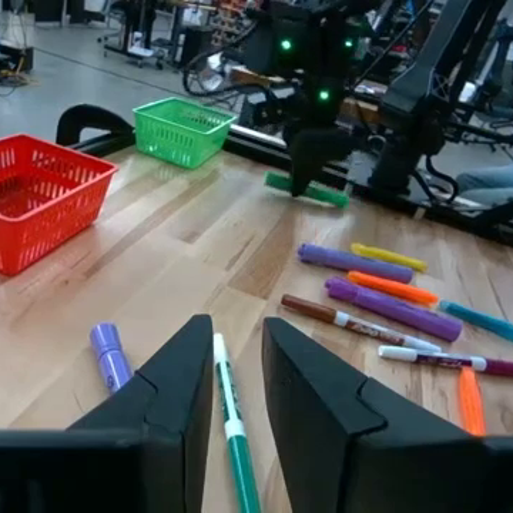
Input: the red basket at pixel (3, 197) less than 20 centimeters from the end effector fingertips
(yes/no)
Output: no
Input: Along the approach direction, how far is the green marker at pixel (240, 455) past the fingertips (cm)? Round it.
Output: approx. 10 centimeters
Input: Do the fingers need to come up or go down in the wrist cam's view to aim at the green marker at pixel (240, 455)?
Output: down
Input: With 20 centimeters more along my pointing direction, would I still be short of the purple marker at pixel (345, 291)? (yes/no)
Output: yes
Input: Should the TCP slide left or right to align with the purple marker at pixel (345, 291)?
Output: right
